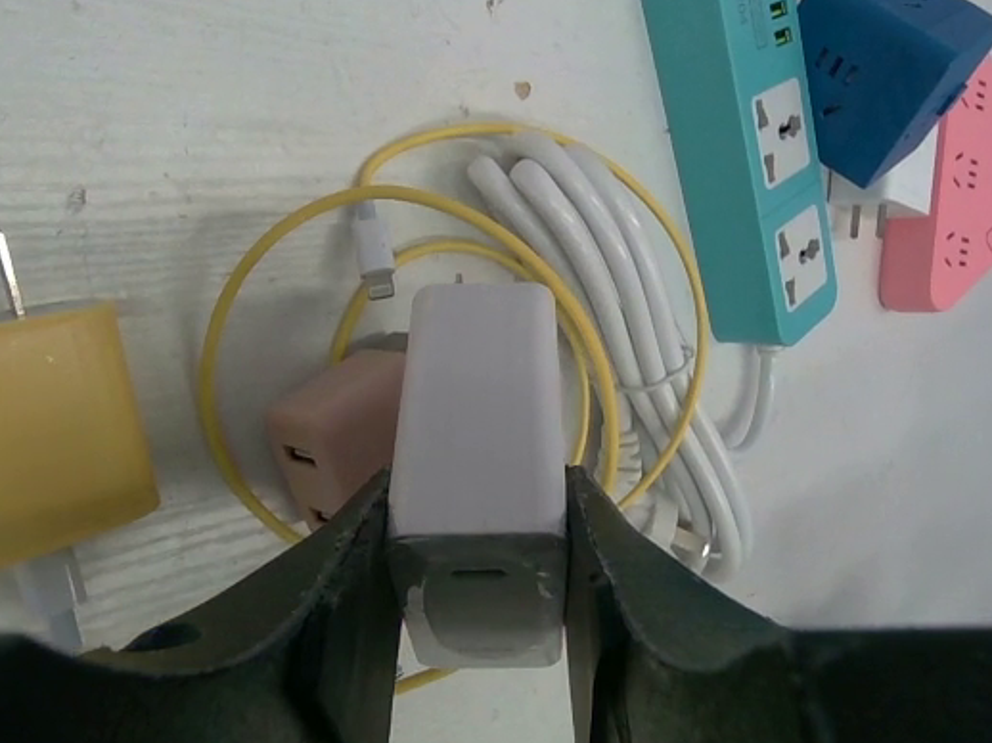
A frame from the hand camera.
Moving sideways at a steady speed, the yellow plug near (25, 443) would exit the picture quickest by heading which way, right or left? left
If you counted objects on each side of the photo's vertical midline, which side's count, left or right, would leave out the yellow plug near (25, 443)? right
